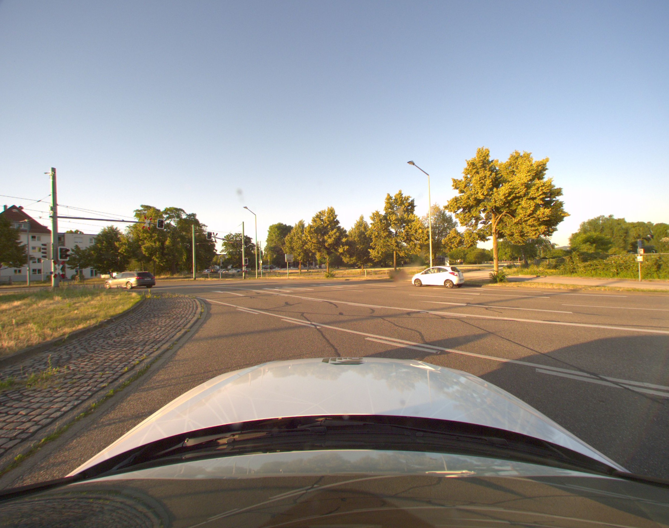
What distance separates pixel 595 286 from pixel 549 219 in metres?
5.14

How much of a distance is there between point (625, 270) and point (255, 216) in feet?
133

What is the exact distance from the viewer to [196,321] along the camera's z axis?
695 centimetres

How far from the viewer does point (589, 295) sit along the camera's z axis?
1179 cm

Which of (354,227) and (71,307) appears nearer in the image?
(71,307)

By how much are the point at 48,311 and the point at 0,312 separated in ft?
5.71

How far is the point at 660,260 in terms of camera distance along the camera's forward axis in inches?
736

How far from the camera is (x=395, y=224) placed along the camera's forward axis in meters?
25.2

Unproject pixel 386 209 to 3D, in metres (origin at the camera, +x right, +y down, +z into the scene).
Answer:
(4.89, -5.36, 25.84)

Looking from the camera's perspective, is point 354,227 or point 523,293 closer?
point 523,293

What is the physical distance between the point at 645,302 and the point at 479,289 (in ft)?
21.1

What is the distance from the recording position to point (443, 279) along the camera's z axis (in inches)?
664

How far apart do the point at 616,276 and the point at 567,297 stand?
13.4 meters

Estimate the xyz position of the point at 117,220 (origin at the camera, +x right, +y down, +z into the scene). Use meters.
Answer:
(-18.95, -3.51, 21.39)

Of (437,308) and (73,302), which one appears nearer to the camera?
(437,308)

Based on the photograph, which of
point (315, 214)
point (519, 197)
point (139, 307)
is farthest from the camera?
point (315, 214)

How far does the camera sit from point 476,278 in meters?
22.7

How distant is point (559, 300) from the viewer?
10.5 meters

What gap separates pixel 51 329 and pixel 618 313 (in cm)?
1490

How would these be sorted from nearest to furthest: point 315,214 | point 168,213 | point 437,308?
point 437,308
point 315,214
point 168,213

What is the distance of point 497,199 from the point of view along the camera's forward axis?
656 inches

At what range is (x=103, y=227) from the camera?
46329 millimetres

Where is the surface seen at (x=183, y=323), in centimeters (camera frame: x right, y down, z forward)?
(-404, 158, 651)
